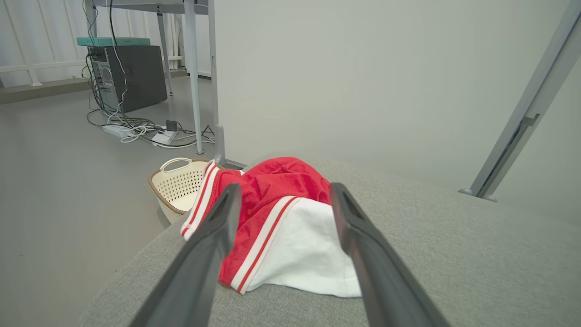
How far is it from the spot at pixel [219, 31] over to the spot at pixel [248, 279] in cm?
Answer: Estimated: 84.7 cm.
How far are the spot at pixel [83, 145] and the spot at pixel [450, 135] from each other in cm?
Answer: Roughly 163.7 cm in a straight line.
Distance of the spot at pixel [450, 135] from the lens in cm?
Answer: 65.7 cm, roughly.
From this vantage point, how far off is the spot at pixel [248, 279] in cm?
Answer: About 20.3 cm from the camera.
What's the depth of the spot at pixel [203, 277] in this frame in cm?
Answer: 6.5 cm or so.
